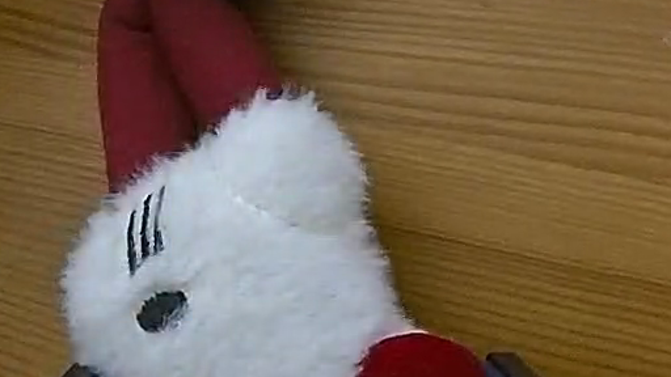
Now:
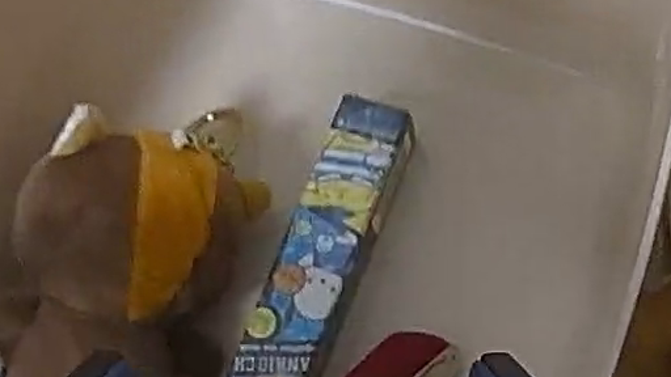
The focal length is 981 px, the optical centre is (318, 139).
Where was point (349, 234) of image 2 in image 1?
out of view
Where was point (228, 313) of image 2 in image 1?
out of view
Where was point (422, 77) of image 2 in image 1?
out of view
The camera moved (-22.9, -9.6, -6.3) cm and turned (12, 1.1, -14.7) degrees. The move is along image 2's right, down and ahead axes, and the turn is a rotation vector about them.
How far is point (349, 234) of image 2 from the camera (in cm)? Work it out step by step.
Match in image 1: out of view, so can't triangulate
Depth ≈ 30.8 cm
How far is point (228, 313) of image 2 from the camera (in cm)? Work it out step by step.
Match in image 1: out of view, so can't triangulate
Depth ≈ 32.5 cm
